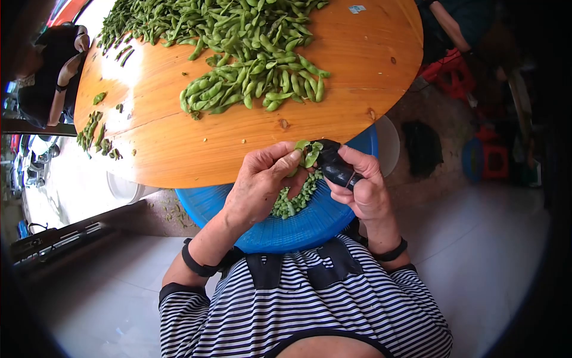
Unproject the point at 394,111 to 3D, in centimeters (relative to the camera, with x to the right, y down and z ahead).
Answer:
(80.1, -38.9, 101.3)

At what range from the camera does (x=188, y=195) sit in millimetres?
342

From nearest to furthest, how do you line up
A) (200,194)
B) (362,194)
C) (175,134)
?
1. (362,194)
2. (175,134)
3. (200,194)

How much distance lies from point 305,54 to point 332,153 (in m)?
0.19

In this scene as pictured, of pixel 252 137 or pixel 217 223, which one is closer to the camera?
pixel 217 223

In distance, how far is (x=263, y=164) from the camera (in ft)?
0.73

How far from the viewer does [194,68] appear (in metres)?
0.28

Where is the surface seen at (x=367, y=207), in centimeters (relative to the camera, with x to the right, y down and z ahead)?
(11.4, 4.9, 20.5)

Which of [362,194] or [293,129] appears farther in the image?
[293,129]

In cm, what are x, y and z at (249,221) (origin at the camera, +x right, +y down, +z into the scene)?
(-3.3, 6.6, 22.1)

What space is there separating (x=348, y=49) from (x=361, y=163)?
0.746 ft

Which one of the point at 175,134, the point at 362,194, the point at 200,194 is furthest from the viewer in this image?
the point at 200,194

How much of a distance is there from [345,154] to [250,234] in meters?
0.25

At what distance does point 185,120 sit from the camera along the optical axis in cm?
28.7

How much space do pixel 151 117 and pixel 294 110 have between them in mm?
276

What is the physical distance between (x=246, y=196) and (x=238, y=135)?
12.0 cm

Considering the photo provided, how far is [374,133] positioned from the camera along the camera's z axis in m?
0.31

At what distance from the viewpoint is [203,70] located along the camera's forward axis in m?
0.28

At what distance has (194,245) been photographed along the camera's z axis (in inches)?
9.33

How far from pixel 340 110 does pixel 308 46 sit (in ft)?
0.44

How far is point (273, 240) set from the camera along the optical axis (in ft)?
1.14

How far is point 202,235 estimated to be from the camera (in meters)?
0.23
